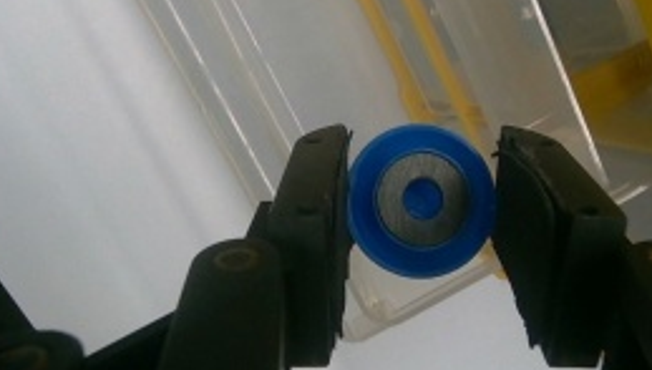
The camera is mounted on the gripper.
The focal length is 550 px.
[INFO] deeper object, the small blue disc at pixel column 421, row 200 vs the spot at pixel column 36, row 64: The spot at pixel column 36, row 64.
[INFO] the spot at pixel column 99, row 21 distance to camera: 15 inches.
[INFO] depth of the spot at pixel column 298, row 215: 3 inches.
[INFO] farther object (the spot at pixel column 220, row 6 | the spot at pixel column 283, row 207): The spot at pixel column 220, row 6.
